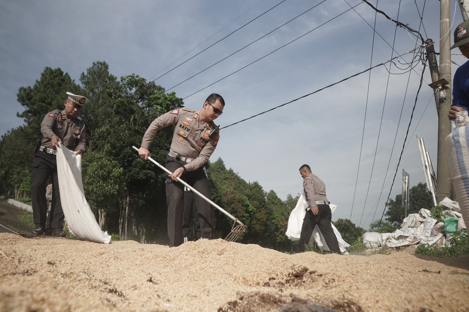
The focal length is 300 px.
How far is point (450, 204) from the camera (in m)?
5.242
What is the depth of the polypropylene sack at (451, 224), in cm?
477.0
